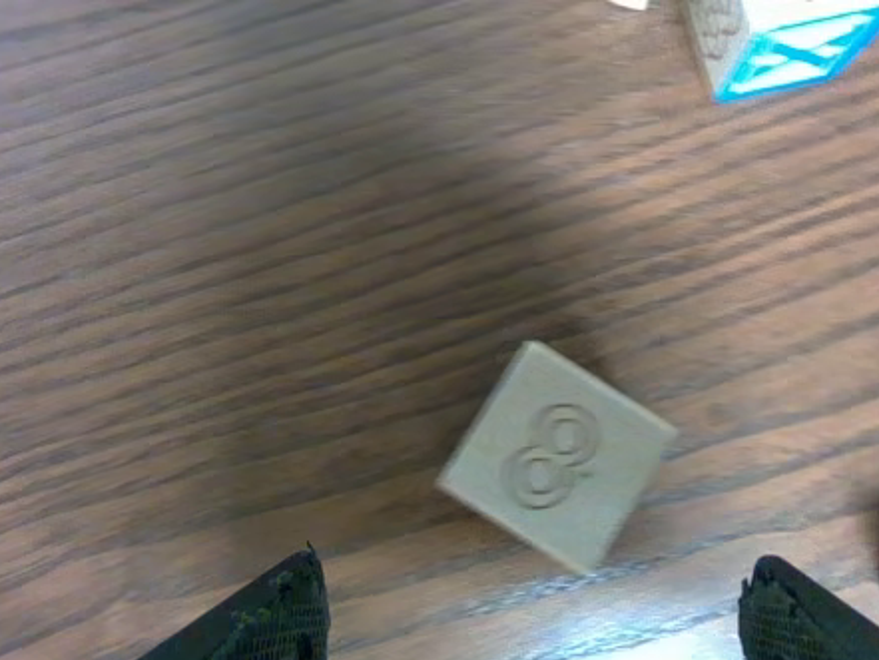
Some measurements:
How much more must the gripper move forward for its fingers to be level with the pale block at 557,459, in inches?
Roughly 0.8 in ahead of the tips.
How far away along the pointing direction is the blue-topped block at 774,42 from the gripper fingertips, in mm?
75 mm ahead.
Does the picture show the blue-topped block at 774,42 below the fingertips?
No.
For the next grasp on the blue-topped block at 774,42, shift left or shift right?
It's right for the blue-topped block at 774,42.
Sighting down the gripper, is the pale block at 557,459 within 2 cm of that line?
Yes.
